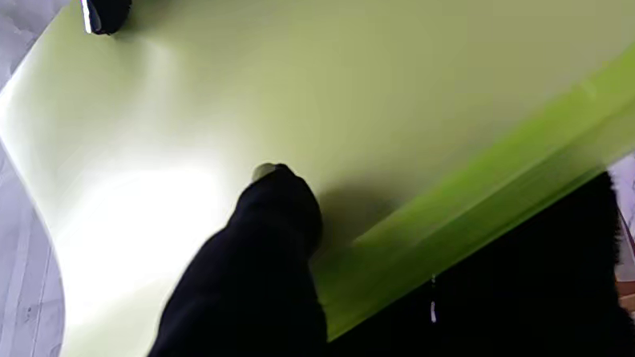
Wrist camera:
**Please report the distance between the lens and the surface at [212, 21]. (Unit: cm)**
19.2 cm

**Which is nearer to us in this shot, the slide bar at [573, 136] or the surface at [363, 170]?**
the slide bar at [573, 136]

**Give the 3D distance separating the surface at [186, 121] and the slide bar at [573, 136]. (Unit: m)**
0.154 m

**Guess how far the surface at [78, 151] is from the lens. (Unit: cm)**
21.1 cm

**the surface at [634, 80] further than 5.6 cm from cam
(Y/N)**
Y

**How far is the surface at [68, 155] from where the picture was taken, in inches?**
8.4 in

